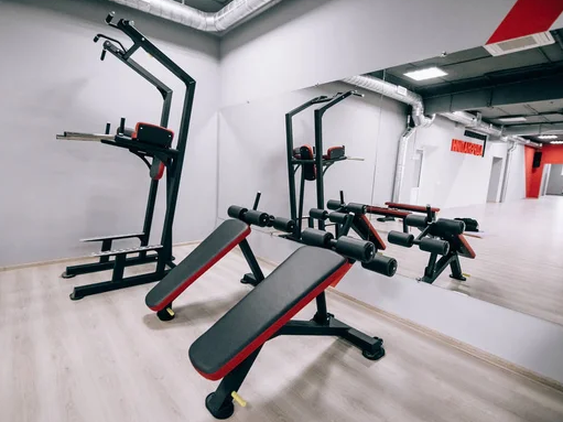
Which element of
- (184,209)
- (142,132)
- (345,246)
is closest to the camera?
(345,246)

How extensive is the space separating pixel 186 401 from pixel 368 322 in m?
1.50

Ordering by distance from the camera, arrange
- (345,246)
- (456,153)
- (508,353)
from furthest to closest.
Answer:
(456,153) → (508,353) → (345,246)

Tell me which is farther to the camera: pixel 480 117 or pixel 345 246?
pixel 480 117

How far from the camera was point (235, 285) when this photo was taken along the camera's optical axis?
292 cm

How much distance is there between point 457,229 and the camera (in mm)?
2268

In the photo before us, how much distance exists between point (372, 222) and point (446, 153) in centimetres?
95

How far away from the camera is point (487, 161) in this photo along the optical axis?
3.03 meters

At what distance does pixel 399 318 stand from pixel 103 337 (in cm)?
225

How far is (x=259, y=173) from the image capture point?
3.88 metres

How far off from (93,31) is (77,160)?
4.80 feet

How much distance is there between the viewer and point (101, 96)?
325 cm

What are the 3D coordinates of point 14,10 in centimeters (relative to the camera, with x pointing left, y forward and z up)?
(263, 266, 197)

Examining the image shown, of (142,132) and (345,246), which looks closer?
(345,246)

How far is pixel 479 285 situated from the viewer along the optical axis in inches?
97.0

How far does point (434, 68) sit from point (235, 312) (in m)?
2.33

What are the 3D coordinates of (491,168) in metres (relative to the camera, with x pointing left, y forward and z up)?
(-2.17, 3.11, 0.45)

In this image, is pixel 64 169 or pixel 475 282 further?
pixel 64 169

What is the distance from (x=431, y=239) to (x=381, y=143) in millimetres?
1130

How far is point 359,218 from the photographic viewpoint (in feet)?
9.74

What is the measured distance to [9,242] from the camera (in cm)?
285

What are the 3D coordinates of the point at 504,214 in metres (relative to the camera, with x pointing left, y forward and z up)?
(-2.66, 3.61, -0.04)

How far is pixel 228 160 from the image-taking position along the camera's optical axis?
13.9ft
